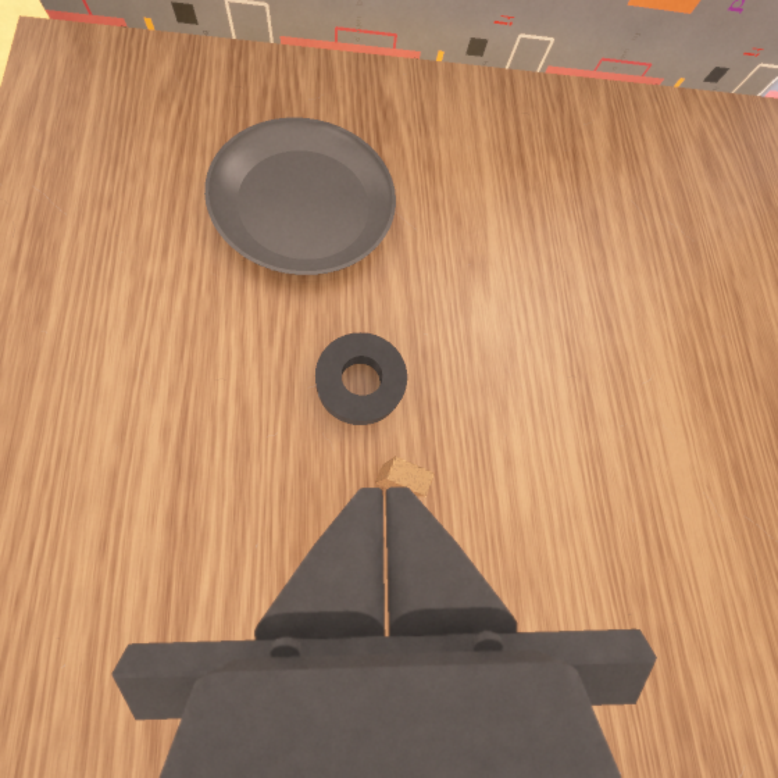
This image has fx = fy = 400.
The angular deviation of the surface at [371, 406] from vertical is 90°.
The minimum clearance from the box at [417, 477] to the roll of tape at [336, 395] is 33 mm.
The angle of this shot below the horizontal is 73°.
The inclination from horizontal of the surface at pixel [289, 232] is 0°.
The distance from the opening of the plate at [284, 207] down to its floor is 14 mm.
